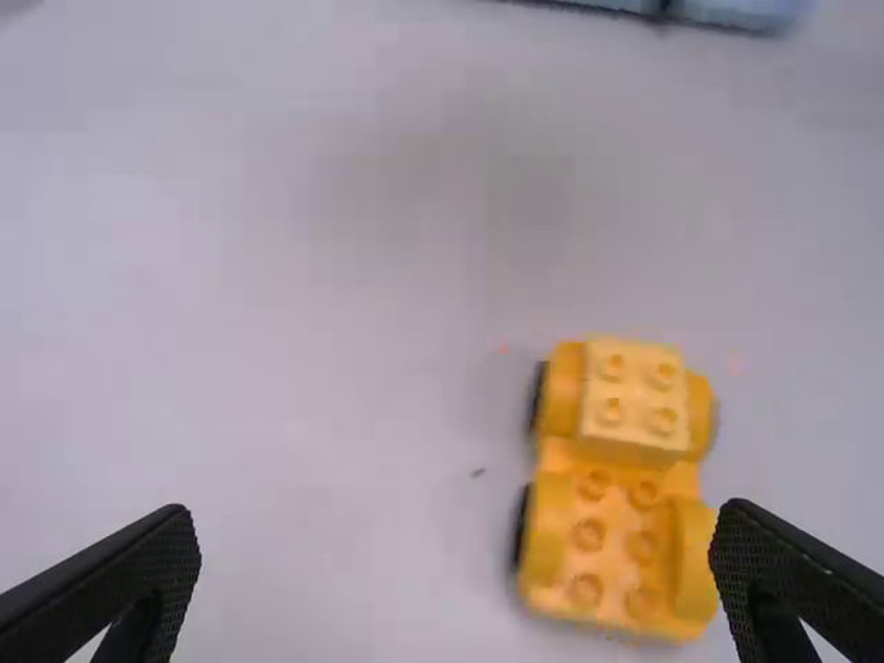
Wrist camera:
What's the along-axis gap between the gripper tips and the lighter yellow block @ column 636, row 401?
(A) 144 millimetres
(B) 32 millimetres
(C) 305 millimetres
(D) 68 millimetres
D
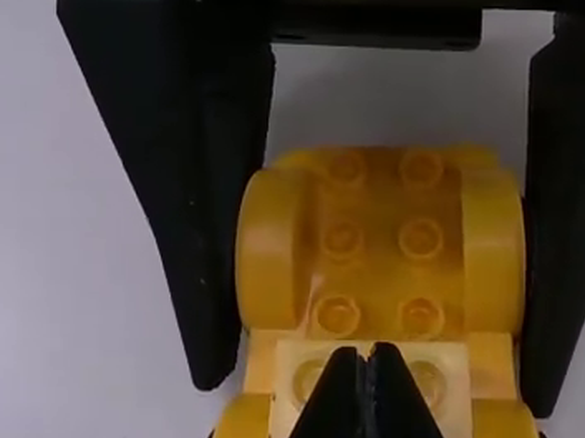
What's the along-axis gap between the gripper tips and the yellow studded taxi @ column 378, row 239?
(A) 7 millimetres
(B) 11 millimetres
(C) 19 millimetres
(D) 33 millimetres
D
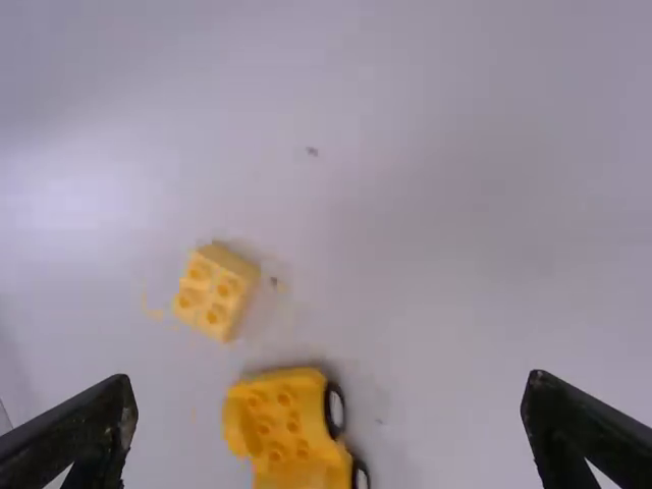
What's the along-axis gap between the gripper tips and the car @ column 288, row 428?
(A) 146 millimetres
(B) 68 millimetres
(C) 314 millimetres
B
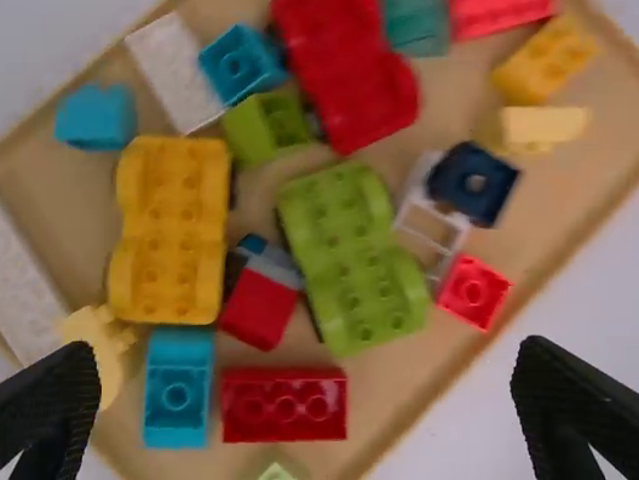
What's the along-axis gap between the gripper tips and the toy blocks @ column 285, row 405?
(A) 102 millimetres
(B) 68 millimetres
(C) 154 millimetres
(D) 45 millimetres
A
